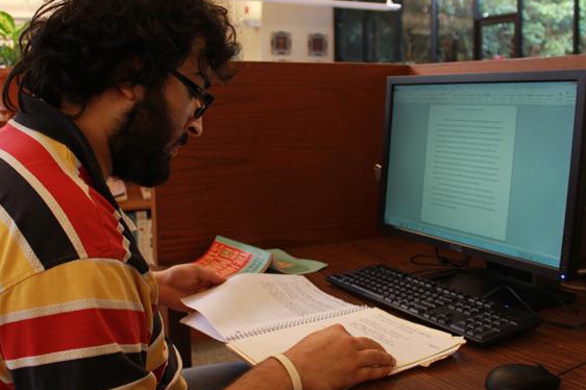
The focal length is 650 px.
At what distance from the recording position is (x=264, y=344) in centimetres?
101

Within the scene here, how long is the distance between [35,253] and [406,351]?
0.55 m

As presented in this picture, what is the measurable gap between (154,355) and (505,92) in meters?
0.77

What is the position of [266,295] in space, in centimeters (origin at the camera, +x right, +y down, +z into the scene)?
(-5, 19, 122)

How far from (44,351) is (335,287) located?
716mm

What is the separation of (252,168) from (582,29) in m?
6.89

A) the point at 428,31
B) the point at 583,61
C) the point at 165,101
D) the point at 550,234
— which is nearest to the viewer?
the point at 165,101

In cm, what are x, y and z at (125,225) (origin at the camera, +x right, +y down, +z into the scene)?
(-22, 4, 85)

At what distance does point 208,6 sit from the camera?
1.02 meters

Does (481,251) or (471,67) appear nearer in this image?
(481,251)

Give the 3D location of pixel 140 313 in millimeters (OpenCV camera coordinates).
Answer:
(-177, 137, 753)

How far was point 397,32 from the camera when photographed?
33.1ft

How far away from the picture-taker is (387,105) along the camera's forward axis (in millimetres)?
1450

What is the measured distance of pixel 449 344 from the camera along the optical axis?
3.26 ft

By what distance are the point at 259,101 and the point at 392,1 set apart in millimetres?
8728

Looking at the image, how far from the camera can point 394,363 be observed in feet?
3.07

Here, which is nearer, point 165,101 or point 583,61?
point 165,101

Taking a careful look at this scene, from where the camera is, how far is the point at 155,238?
1.49m

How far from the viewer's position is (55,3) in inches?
38.0

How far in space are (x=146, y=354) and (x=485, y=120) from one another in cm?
78

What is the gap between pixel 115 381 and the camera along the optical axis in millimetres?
695

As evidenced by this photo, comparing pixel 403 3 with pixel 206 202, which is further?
pixel 403 3

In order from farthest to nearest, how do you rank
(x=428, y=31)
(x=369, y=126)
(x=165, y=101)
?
1. (x=428, y=31)
2. (x=369, y=126)
3. (x=165, y=101)
